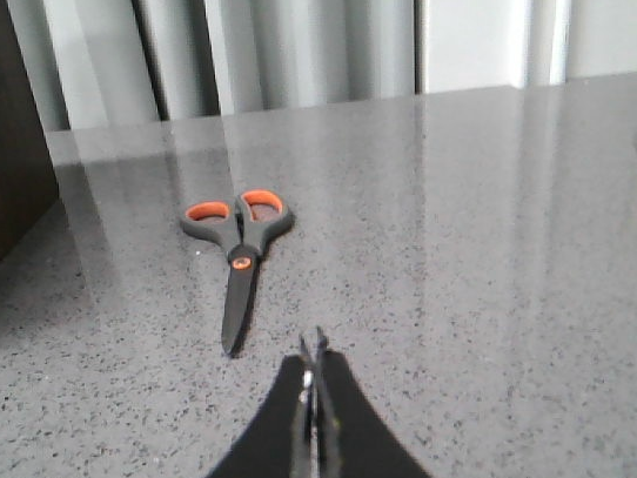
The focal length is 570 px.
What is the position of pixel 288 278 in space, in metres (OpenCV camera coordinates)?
(-0.018, 0.024, 0.339)

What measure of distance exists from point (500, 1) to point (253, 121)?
0.34 m

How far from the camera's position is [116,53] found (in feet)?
2.25

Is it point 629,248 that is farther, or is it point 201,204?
point 201,204

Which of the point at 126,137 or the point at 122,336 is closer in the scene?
the point at 122,336

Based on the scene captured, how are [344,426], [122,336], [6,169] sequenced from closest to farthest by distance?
[344,426] < [122,336] < [6,169]

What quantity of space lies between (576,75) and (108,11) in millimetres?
589

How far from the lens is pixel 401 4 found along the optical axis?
0.70m

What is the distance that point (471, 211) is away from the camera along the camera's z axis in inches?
16.05

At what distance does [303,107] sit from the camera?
74.7 centimetres

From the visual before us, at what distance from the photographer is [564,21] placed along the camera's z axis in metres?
0.72

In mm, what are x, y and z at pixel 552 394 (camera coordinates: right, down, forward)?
(95, 63, 235)

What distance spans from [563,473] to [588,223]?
8.59 inches

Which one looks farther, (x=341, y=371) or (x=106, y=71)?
(x=106, y=71)

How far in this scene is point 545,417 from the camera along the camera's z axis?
0.734 feet

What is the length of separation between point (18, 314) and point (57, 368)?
0.07 meters

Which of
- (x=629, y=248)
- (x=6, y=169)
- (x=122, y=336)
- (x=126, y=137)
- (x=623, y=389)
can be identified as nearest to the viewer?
(x=623, y=389)

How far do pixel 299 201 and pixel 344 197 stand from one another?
3.6 cm

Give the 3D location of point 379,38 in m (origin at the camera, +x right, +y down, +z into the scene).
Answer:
(0.076, -0.252, 0.725)

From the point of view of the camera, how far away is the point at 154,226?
1.400 ft

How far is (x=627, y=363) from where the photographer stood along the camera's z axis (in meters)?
0.25

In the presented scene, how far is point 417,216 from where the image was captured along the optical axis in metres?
0.41

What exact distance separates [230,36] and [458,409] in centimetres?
58.2
